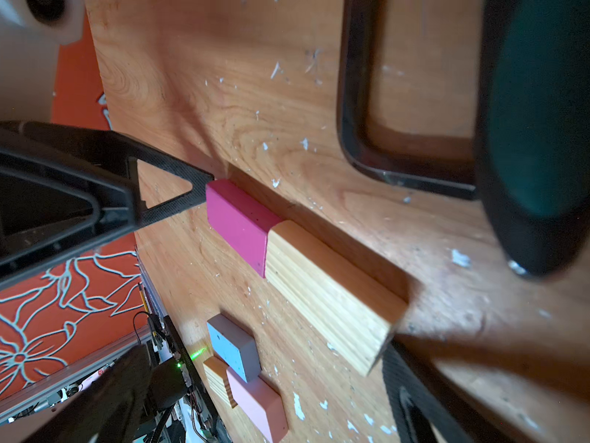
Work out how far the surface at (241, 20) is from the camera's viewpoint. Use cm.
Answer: From the viewpoint of this photo, the surface at (241, 20) is 11.2 centimeters away.
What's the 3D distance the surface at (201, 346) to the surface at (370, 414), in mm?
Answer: The distance from the surface at (201, 346) to the surface at (370, 414) is 272 millimeters.
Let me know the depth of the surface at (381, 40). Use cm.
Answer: The depth of the surface at (381, 40) is 7.5 centimeters.
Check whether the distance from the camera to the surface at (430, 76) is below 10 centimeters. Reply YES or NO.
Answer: YES
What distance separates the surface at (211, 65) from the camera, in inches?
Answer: The surface at (211, 65) is at a depth of 5.4 inches.
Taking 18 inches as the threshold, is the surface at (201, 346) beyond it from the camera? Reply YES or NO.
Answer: NO
